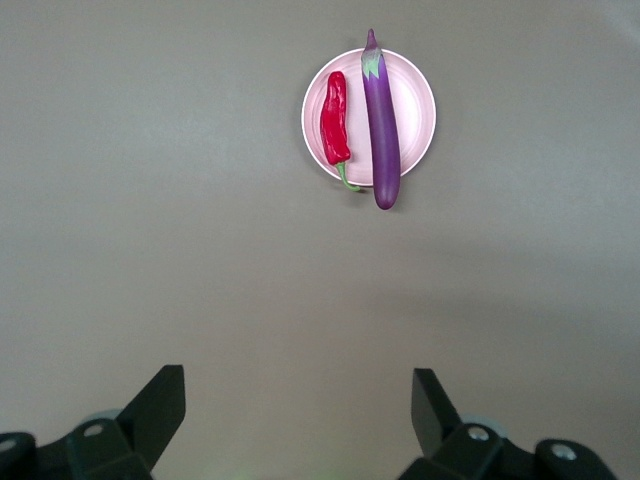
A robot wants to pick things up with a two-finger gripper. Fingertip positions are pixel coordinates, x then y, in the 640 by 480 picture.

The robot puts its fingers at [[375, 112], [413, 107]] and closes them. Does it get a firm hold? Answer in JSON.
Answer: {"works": false, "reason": "finger_hits_object"}

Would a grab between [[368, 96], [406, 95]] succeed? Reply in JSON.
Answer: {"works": false, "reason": "finger_hits_object"}

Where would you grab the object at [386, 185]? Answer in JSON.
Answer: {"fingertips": [[361, 123], [400, 119]]}

